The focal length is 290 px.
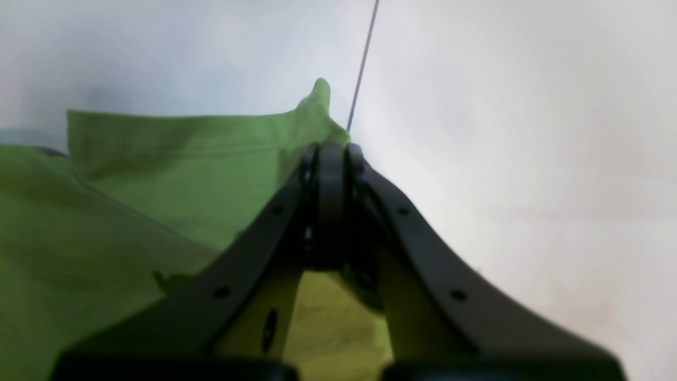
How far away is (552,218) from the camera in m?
0.165

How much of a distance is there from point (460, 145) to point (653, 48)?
11.2 centimetres

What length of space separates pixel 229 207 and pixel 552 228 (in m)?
0.181

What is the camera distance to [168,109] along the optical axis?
0.144 m

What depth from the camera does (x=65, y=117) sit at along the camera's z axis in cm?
14.3

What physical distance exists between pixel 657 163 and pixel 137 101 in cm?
28.3

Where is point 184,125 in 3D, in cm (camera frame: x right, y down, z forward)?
(-7.5, -3.2, 14.1)

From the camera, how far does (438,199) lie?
16.0cm

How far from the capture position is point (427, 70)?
0.146 meters

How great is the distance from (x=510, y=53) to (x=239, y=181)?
0.498 ft

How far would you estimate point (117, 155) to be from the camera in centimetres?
13.7

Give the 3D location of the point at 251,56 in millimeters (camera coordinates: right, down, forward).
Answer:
(-43, -66, 142)

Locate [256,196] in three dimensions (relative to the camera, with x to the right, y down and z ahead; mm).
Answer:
(-42, 3, 147)

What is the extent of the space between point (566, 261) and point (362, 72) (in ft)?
0.531

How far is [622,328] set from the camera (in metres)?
0.182

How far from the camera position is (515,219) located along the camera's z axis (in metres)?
0.164

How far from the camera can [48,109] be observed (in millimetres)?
142

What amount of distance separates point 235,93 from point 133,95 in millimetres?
50
